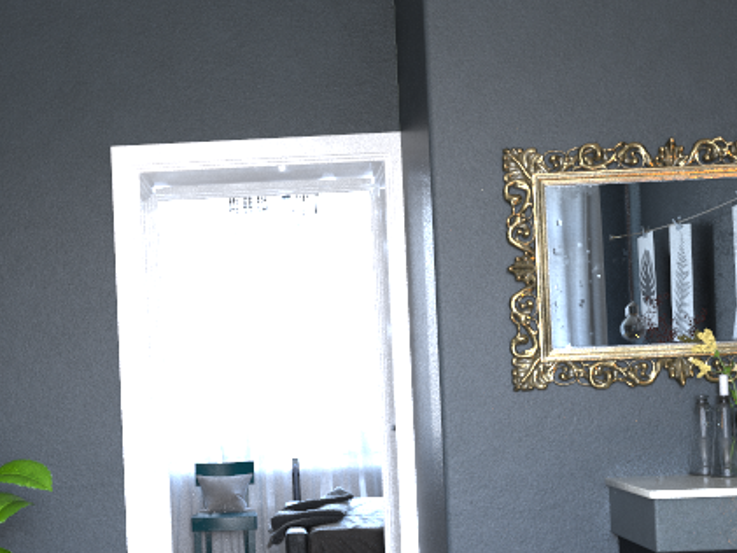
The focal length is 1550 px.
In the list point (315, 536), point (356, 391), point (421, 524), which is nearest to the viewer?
point (421, 524)

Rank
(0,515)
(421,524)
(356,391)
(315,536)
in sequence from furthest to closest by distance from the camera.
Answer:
(356,391) > (315,536) > (421,524) > (0,515)

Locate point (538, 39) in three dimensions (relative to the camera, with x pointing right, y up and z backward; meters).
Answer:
(0.53, 0.75, -5.09)

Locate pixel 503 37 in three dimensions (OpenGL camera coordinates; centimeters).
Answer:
(42, 76, -508)

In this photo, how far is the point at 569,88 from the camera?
5082 mm

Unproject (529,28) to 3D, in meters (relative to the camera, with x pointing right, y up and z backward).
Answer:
(0.51, 0.79, -5.09)

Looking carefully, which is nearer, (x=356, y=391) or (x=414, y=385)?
(x=414, y=385)

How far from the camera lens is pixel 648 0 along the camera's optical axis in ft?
16.8

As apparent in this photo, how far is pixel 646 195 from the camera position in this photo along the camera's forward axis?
5.05 meters

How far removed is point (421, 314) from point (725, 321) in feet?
3.52

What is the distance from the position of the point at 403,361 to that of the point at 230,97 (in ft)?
4.09

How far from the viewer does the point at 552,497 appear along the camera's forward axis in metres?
4.99

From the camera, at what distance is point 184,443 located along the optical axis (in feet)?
34.7

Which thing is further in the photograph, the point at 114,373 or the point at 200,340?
the point at 200,340

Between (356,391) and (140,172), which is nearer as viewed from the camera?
(140,172)

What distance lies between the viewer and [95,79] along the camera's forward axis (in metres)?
6.14

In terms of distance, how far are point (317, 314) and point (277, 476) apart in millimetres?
1150

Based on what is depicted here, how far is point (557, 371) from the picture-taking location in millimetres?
5018

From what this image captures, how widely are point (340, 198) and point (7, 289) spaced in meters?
4.84

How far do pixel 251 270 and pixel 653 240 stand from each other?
19.1 ft

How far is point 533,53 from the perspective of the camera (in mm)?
5085

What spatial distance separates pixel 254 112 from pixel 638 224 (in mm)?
1783

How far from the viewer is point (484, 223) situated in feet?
16.5
